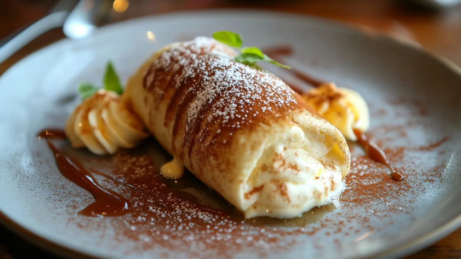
**When you look at this photo, can you tell me which of the two, the mint sprig near column 246, row 51 or the dessert roll, is positioned farther away from the camera that took it?**
the mint sprig

**I'm curious how long the mint sprig near column 246, row 51 is. (in mm)**
approx. 38 mm

**Can you measure the mint sprig near column 246, row 51 to the dessert roll near column 238, row 129 in mm?**
approx. 53 mm

**What width must the gripper clear to close on the dessert roll in mm?**
approx. 52 mm

